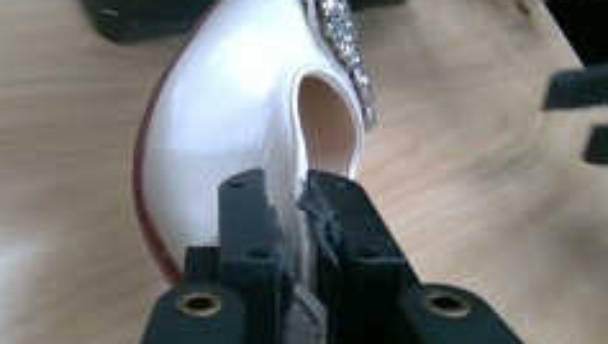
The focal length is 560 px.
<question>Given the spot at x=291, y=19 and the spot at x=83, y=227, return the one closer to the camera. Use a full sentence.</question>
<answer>Depth-wise, of the spot at x=291, y=19 and the spot at x=83, y=227, the nearer is the spot at x=291, y=19.</answer>
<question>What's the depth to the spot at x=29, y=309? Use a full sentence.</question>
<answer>The spot at x=29, y=309 has a depth from the camera of 17.8 cm.</answer>
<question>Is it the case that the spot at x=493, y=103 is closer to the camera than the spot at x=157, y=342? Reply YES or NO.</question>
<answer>NO</answer>
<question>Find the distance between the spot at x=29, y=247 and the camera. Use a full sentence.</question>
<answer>The distance between the camera and the spot at x=29, y=247 comes out to 18.7 cm.</answer>
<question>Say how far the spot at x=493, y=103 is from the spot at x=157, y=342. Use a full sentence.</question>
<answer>The vector from the spot at x=493, y=103 to the spot at x=157, y=342 has a length of 42.7 cm.</answer>
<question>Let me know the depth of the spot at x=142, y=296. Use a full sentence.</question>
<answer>The photo places the spot at x=142, y=296 at a depth of 20.6 cm.</answer>
